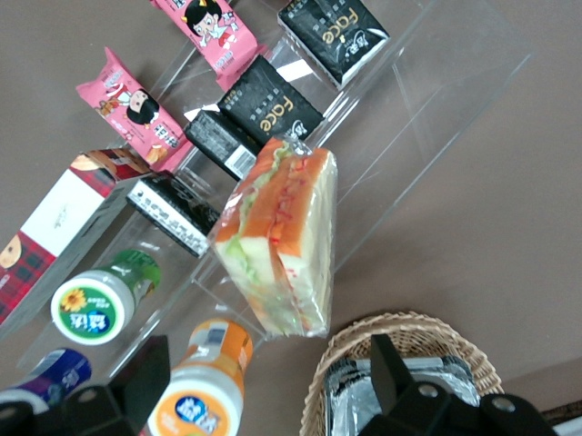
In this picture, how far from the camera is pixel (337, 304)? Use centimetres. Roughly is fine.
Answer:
44 cm
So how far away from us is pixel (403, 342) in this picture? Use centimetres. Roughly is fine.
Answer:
41 cm
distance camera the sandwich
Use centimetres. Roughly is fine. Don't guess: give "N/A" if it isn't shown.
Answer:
16 cm
